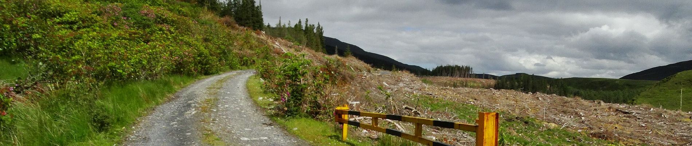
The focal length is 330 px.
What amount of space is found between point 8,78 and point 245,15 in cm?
5401

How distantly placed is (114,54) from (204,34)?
18789mm

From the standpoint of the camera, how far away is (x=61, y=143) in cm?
623

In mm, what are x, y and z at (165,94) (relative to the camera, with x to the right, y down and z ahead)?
(-6811, 818, 12562)

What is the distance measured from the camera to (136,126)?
827cm

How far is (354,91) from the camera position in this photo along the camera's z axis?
12.7m

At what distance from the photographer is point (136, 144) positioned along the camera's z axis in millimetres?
6828

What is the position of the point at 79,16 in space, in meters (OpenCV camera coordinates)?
(-15.96, -3.38, 19.97)

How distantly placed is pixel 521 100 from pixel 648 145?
13928 mm

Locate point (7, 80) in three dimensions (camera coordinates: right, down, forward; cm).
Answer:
(-1112, 26, 1095)

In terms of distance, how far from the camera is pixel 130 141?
7.06 metres

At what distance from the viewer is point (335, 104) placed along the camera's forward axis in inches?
404

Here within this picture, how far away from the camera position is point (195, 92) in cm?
1374

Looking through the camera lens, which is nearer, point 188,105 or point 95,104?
point 95,104

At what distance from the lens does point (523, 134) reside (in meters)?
17.8

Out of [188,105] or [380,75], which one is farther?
[380,75]

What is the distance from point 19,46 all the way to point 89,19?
283 inches

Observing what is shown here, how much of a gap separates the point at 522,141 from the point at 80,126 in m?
15.9

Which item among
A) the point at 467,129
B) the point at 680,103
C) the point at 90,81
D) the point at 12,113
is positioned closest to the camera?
the point at 467,129

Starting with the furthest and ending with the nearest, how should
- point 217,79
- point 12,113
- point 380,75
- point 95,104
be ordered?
point 380,75, point 217,79, point 95,104, point 12,113

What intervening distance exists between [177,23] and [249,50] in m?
8.46

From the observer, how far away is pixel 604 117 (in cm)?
2534
